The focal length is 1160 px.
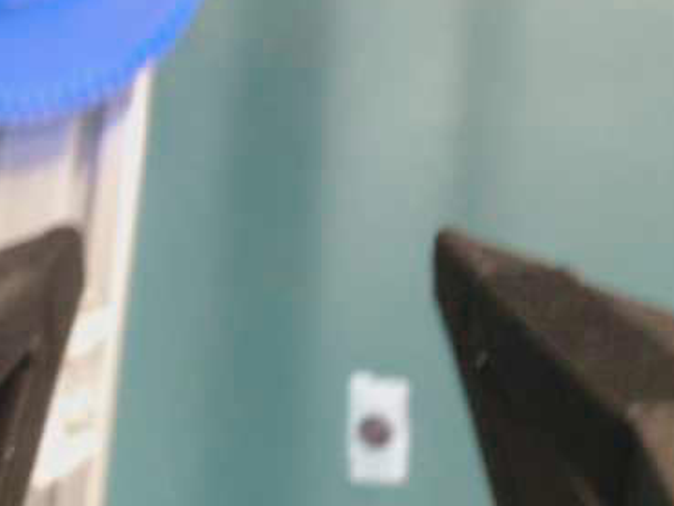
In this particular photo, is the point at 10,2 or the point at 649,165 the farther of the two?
the point at 649,165

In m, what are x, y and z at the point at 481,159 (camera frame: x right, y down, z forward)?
(0.050, -0.032, 0.406)

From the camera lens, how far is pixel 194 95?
40.6cm

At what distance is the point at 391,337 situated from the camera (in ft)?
1.21

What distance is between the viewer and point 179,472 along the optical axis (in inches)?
13.49

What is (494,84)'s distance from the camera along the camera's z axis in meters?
0.42

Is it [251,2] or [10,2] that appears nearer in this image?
[10,2]

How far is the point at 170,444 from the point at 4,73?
0.12 meters

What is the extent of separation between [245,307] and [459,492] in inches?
3.43

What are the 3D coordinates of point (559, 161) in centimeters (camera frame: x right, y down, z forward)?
(7.8, -3.2, 40.8)

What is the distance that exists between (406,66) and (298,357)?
0.398 feet

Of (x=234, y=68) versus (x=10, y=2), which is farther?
(x=234, y=68)

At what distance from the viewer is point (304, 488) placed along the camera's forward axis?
34.4cm

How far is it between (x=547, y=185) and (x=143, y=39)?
0.15m

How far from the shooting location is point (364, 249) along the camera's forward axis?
0.39m

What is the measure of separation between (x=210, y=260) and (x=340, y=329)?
0.158 ft

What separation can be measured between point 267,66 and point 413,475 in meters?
0.16

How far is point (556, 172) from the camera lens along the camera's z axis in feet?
1.33

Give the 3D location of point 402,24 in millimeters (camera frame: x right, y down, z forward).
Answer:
(24, -84, 428)

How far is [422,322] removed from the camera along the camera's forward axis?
0.37m

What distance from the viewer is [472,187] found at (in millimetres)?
400
